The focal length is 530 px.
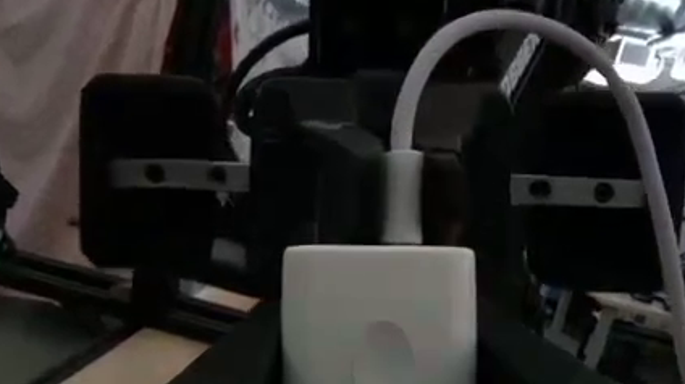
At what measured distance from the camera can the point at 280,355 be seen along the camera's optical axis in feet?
0.273

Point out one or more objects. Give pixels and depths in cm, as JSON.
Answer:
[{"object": "small white square charger block", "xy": [383, 358], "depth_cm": 8.2}]

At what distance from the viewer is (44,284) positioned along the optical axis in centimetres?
58.0

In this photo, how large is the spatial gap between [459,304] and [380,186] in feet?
0.090

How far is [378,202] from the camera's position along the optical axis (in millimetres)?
100

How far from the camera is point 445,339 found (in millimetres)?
83

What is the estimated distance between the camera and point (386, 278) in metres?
0.086

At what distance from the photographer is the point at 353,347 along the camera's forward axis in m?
0.082

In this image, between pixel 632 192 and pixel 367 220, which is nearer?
pixel 367 220

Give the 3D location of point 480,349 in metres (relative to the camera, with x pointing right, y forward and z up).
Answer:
(0.023, 0.086, -0.026)

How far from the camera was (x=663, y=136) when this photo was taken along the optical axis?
17.3 cm

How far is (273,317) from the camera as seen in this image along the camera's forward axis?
0.302 feet

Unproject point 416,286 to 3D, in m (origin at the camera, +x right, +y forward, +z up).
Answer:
(0.012, 0.085, -0.016)

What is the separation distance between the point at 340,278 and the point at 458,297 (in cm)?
2.0

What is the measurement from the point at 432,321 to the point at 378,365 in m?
0.011
